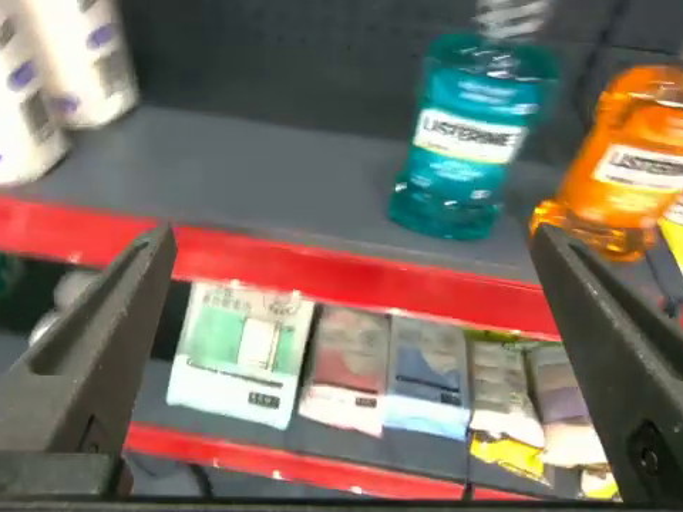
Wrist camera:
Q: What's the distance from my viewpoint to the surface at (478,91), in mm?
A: approx. 257 mm
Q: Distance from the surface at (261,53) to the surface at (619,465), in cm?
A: approx. 51 cm
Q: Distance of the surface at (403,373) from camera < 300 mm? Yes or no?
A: no
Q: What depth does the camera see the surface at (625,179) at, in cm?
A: approx. 29 cm
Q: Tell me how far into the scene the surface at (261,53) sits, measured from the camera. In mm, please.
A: approx. 507 mm
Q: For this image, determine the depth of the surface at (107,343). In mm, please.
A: approx. 83 mm
